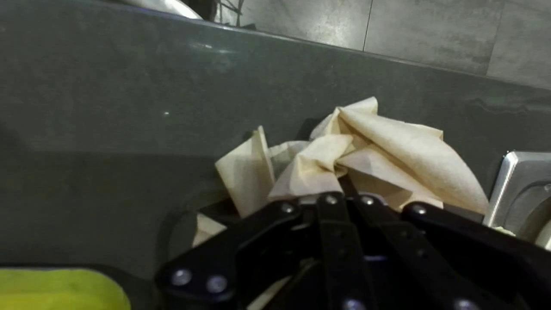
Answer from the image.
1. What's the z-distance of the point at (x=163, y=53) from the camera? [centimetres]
15.5
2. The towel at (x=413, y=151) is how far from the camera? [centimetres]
14.4
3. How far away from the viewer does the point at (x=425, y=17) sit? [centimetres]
113.4
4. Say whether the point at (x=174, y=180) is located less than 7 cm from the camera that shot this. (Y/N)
N
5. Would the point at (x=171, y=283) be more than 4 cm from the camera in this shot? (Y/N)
Y
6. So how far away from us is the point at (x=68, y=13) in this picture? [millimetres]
140
